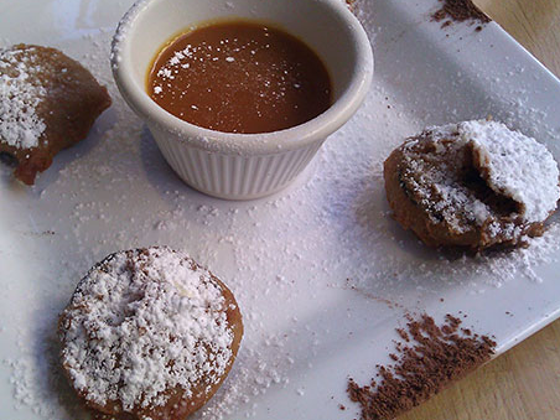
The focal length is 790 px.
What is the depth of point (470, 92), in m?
0.26
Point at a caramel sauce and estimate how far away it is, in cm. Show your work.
Position in the image: (239, 78)
Endpoints: (149, 72), (330, 84)
Apparent span = √((330 - 149)² + (84 - 72)²) = 181 px
True span ≈ 5.3 cm
Depth = focal length × true span / apparent span = 790 × 5.3 / 181 = 23.1 cm
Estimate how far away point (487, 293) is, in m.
0.21
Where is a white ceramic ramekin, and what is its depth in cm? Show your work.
Position in the image: (248, 3)
Endpoints: (114, 74), (372, 74)
Apparent span = 372 - 114 = 258 px
True span ≈ 7.5 cm
Depth = focal length × true span / apparent span = 790 × 7.5 / 258 = 23.0 cm
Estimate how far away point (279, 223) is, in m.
0.24
